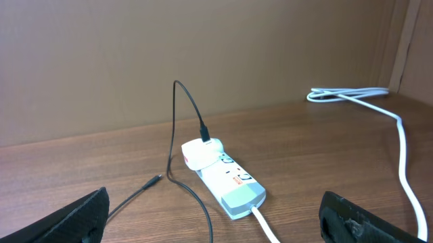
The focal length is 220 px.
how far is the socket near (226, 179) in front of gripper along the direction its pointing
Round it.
approximately 20 cm

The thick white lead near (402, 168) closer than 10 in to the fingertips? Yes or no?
no

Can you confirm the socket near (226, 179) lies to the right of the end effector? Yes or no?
yes

